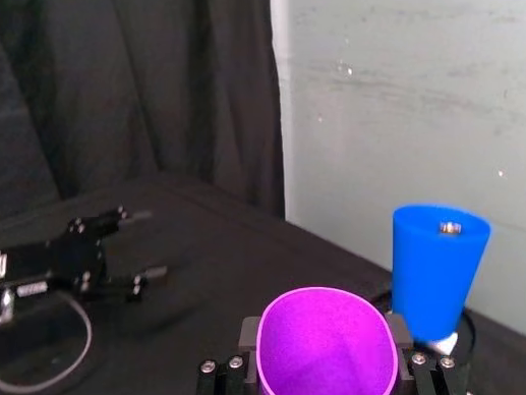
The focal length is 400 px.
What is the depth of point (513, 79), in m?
0.602
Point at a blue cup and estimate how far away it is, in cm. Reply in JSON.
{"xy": [440, 240], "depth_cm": 23.7}
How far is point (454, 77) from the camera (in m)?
0.665
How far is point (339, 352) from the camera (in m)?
0.165
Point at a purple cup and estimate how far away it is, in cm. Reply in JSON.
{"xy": [327, 347], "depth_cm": 16.6}
